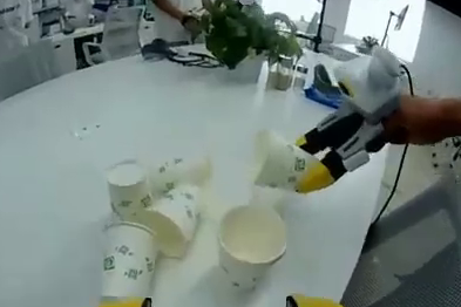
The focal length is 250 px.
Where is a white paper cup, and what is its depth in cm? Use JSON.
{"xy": [126, 177], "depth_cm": 29.5}
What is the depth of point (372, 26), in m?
3.55
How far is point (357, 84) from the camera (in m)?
0.23
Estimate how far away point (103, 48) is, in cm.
187.4
